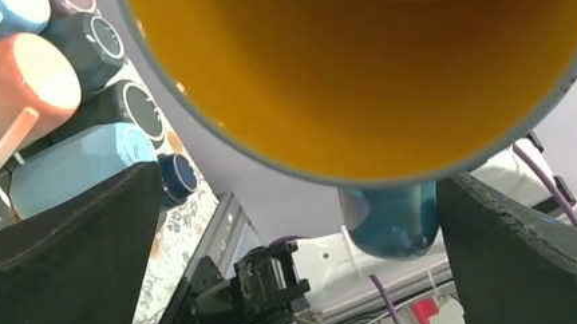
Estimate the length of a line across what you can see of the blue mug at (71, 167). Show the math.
Physical span ≈ 12.5 cm
Opposite edges: (10, 195), (144, 134)
Span in the image = √((144 - 10)² + (195 - 134)²) = 147 px
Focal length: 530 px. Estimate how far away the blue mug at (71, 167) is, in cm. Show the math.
Depth = focal length × physical span / span in the image = 530 × 12.5 / 147 = 45.1 cm
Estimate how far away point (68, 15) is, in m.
0.521
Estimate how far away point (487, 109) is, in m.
0.087
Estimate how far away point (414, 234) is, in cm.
12.1
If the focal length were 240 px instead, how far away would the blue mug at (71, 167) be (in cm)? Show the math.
Depth = focal length × physical span / span in the image = 240 × 12.5 / 147 = 20.4 cm
